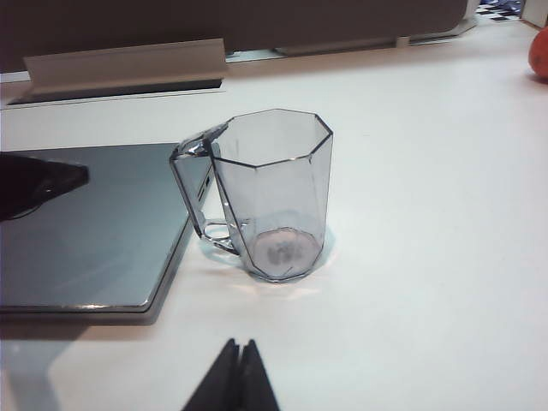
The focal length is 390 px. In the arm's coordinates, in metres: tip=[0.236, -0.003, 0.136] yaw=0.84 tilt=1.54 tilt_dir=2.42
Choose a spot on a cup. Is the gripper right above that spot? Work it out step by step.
Cup: at (274, 189)
Where the gripper would land: below the picture
Offset right in the picture ≈ 0.000 m
Offset up in the picture ≈ 0.136 m
Picture right, in the arm's axes = (cos(yaw), sin(yaw)) = (cos(0.84), sin(0.84)) = (0.667, 0.745)
Picture up, in the arm's axes = (-sin(yaw), cos(yaw)) = (-0.745, 0.667)
Move = offset right × picture right + offset up × picture up = 0.000 × (0.667, 0.745) + 0.136 × (-0.745, 0.667) = (-0.101, 0.091) m
New position = tip + move = (0.236, -0.003) + (-0.101, 0.091) = (0.135, 0.088) m
Length of the move = √((-0.101)² + 0.091²) = 0.136 m
Lined up (within 0.02 m)? 0.136 ≥ 0.02, so no
